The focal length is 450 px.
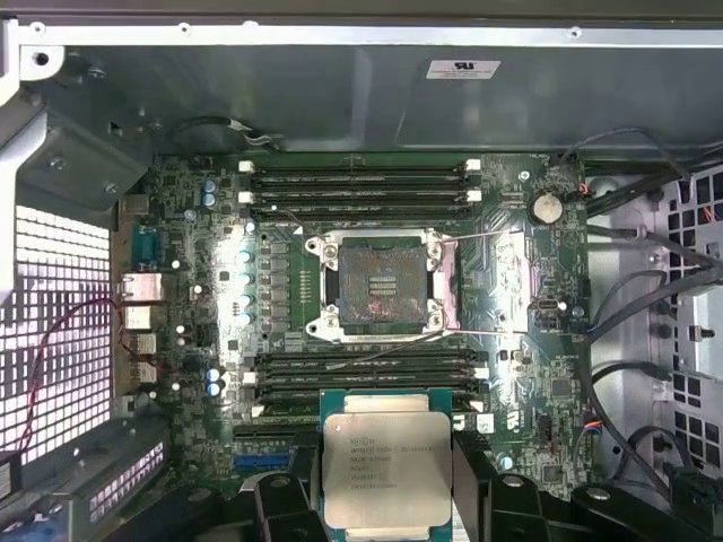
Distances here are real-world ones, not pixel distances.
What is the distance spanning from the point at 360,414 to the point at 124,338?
0.195 metres

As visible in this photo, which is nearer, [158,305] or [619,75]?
[619,75]

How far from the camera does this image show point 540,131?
276 millimetres

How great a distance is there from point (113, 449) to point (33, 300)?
94mm

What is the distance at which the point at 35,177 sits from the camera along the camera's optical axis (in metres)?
0.186

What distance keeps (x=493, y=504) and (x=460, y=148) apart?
0.250 metres

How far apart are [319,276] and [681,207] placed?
0.833ft

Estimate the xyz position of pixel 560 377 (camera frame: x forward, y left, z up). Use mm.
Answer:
(306, -138, -70)

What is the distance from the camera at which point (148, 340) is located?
283 millimetres

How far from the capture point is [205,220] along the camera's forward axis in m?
0.303

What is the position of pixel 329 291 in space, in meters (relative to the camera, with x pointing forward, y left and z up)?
(0.301, 0.022, -0.010)

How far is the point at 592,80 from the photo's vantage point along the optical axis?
20.0 centimetres

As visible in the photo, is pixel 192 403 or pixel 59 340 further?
pixel 192 403

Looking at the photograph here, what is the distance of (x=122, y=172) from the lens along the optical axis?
23.6 cm

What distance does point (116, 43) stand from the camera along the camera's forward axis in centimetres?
15.4

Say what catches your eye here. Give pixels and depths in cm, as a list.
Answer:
- cpu [386, 468]: 14.4 cm

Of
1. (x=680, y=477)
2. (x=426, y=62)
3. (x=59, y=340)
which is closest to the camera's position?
(x=426, y=62)

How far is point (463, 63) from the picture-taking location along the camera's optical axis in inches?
7.56
